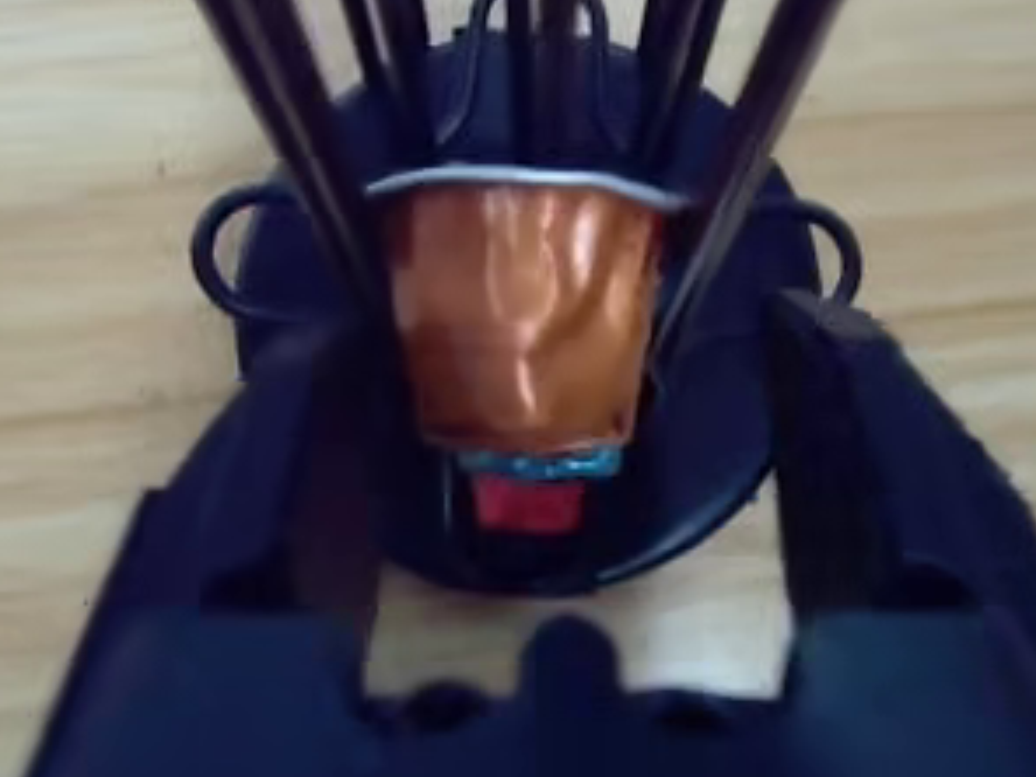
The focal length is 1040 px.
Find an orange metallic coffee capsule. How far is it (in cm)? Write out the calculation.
Pixel: (523, 271)
Endpoints: (525, 169), (525, 460)
Apparent size = 460 − 169 = 291 px
Real size ≈ 3.0 cm
Distance = focal length × real size / apparent size = 1040 × 3.0 / 291 = 10.7 cm
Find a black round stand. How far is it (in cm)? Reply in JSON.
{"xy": [694, 467], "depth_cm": 18.9}
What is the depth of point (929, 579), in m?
0.08
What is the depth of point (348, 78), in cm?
21.4
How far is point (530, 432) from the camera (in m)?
0.11
